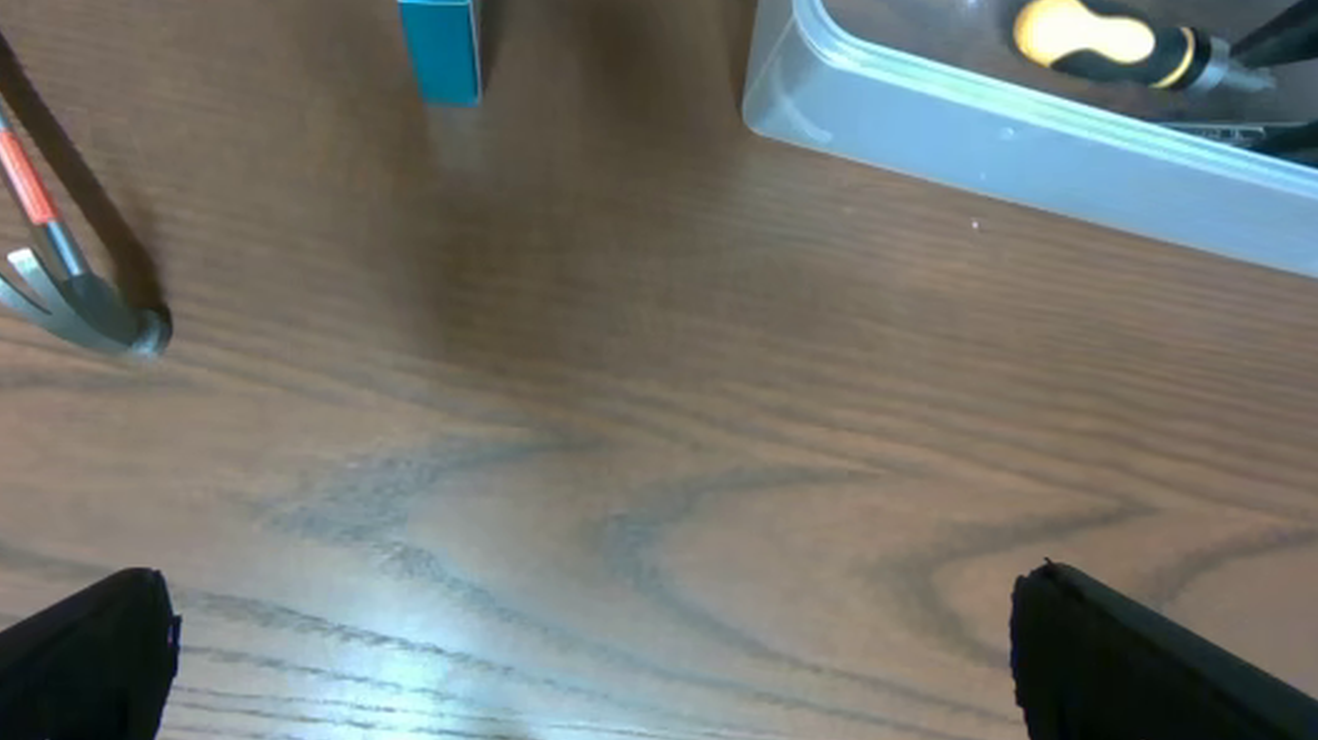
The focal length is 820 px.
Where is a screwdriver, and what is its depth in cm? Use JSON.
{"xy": [1089, 38], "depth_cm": 29.6}
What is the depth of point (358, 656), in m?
0.273
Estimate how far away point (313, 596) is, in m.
0.274
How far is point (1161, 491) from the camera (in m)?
0.320
